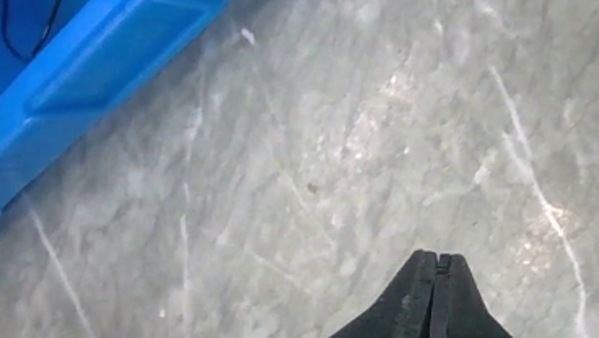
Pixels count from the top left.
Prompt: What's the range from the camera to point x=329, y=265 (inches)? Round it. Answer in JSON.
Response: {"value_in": 11}

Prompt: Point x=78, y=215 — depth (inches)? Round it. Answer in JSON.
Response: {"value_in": 14}

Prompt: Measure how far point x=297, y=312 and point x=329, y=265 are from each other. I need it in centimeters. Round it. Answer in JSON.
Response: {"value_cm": 3}

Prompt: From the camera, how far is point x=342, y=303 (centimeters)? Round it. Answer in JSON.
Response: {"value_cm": 27}

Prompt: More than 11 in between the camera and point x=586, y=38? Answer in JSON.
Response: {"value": false}

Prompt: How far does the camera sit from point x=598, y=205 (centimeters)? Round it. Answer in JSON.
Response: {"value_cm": 21}

